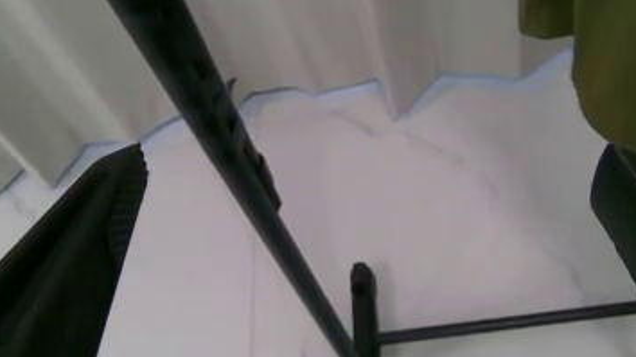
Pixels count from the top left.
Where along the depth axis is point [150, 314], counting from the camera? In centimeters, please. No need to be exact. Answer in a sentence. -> Point [150, 314] lies at roughly 101 centimeters from the camera.
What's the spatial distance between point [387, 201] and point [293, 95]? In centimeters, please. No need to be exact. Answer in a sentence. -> Point [293, 95] lies at a distance from point [387, 201] of about 34 centimeters.
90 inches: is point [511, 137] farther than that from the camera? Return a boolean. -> false
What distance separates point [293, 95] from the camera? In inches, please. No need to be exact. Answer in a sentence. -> From the lens, point [293, 95] is about 48 inches away.
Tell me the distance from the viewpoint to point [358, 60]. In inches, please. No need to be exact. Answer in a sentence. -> From the viewpoint of this photo, point [358, 60] is 45 inches away.
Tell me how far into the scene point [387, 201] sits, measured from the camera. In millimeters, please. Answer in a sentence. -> Relative to the camera, point [387, 201] sits at a depth of 1027 millimeters.
